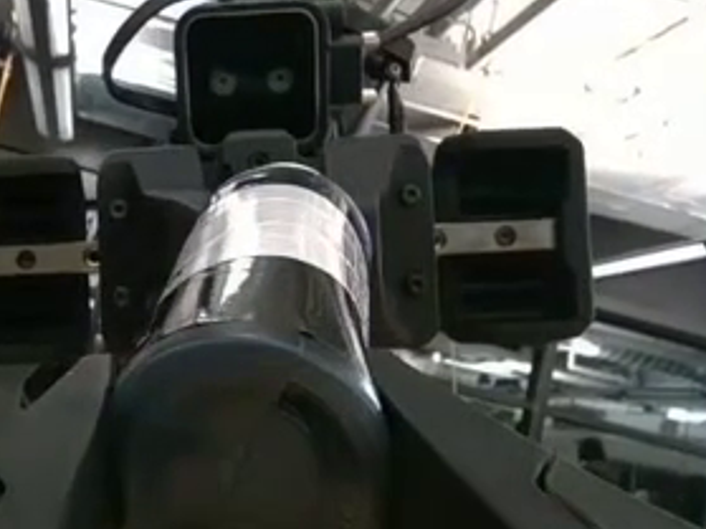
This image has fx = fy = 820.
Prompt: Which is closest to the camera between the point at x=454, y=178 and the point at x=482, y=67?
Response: The point at x=454, y=178.

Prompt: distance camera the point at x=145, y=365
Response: 83 millimetres.

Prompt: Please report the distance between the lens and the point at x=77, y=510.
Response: 69 millimetres.

